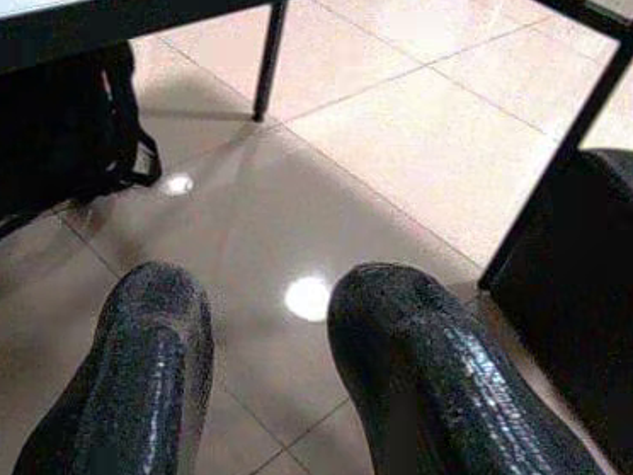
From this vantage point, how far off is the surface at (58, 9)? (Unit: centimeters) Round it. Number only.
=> 19
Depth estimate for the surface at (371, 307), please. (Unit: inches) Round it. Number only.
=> 3
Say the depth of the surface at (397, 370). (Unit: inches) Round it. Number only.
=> 3
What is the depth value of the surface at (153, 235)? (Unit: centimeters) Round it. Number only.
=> 114
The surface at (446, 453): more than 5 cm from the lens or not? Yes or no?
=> Yes.
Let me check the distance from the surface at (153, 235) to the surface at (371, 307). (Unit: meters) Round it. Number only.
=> 1.09
